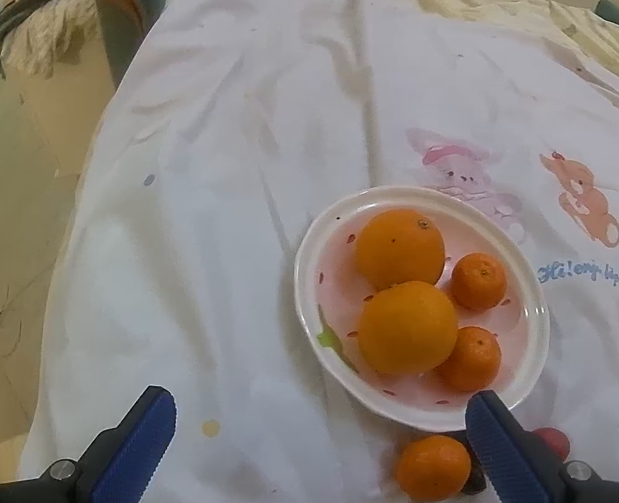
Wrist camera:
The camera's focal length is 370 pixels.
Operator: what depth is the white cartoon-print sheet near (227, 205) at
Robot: Around 0.276 metres
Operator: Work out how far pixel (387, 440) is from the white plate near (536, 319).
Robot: Around 0.152 metres
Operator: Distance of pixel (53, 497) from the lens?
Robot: Around 0.050 metres
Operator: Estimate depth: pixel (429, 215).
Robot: Around 0.303 metres
